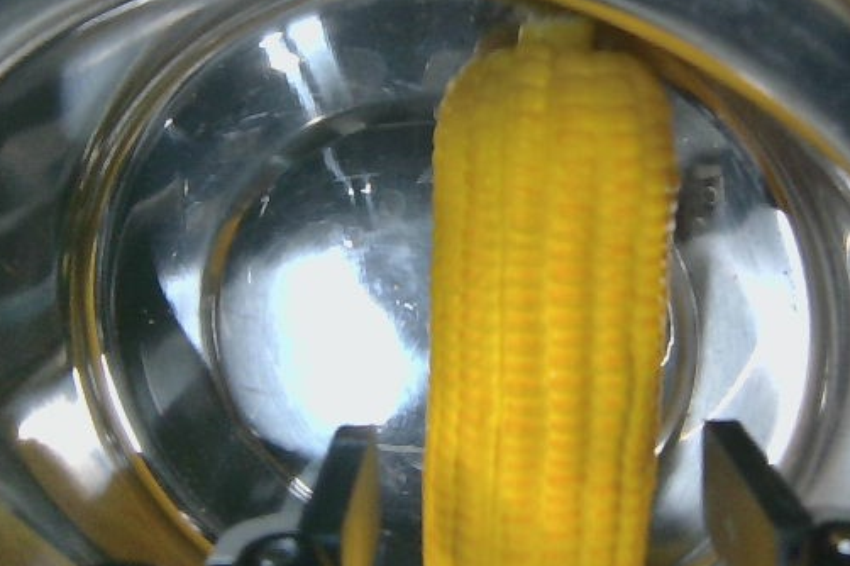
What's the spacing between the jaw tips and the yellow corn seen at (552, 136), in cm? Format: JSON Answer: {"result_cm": 6.6}
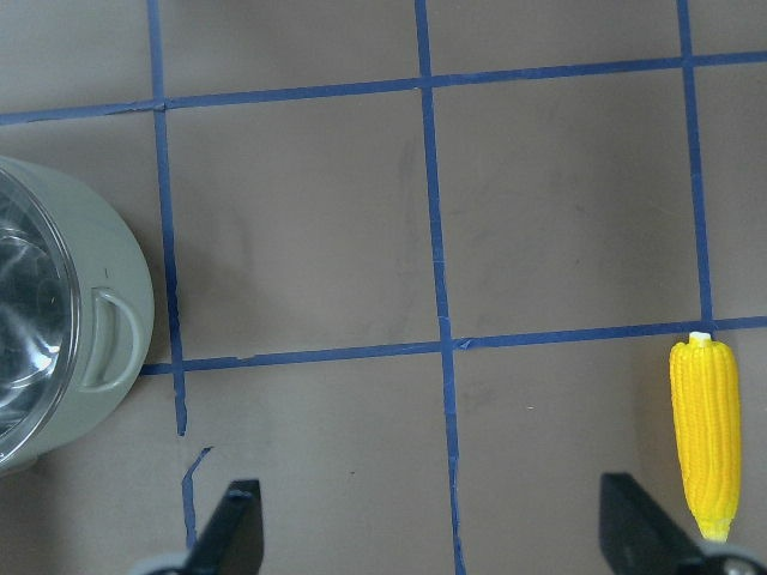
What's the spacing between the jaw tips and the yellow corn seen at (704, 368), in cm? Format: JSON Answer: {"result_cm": 39.4}
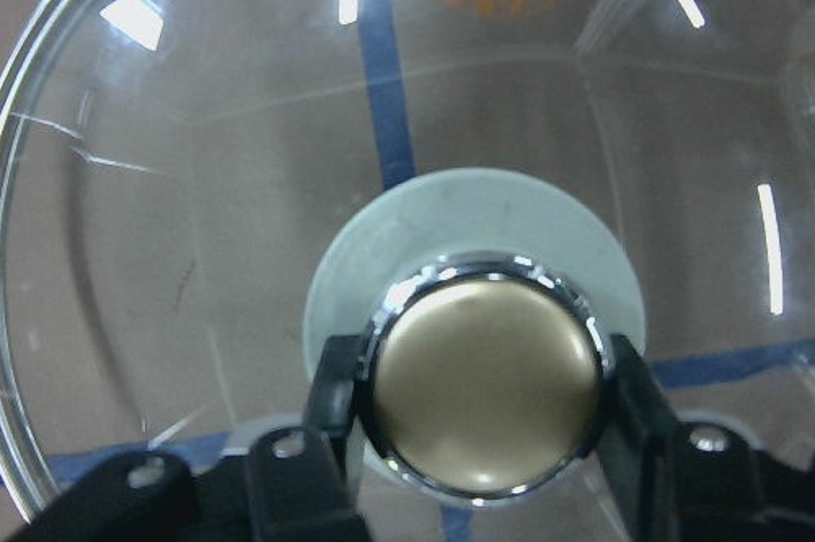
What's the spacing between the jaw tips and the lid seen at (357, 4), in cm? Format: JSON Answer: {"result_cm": 11.7}
